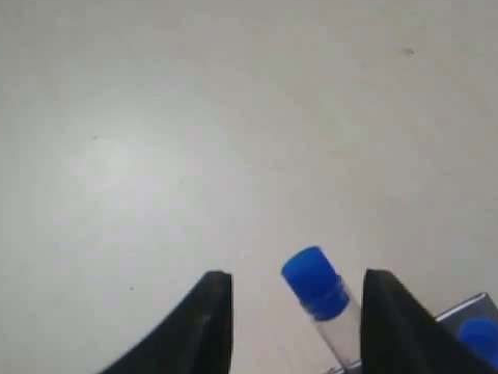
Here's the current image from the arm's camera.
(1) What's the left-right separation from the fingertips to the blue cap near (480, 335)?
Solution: 42 mm right
